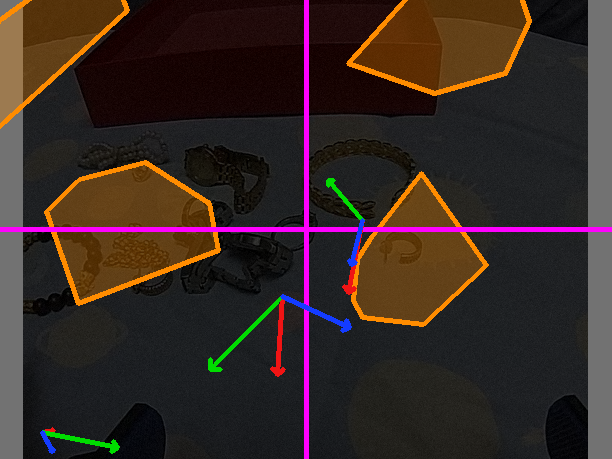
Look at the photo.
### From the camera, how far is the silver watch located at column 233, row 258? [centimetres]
About 21.2 cm.

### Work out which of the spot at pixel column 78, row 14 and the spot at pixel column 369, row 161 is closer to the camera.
The spot at pixel column 369, row 161.

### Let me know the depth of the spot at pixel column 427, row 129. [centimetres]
About 27.7 cm.

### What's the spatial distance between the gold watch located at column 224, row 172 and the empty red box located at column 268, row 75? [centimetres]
About 7.2 cm.

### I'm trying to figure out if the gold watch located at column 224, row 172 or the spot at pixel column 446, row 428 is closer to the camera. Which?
The spot at pixel column 446, row 428.

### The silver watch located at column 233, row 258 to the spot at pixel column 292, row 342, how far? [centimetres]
About 5.3 cm.

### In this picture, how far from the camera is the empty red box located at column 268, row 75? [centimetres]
About 27.7 cm.

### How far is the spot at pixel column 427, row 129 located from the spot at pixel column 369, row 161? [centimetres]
About 5.0 cm.

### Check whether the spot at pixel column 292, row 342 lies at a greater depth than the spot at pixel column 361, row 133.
No.

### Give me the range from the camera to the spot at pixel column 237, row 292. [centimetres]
About 19.9 cm.

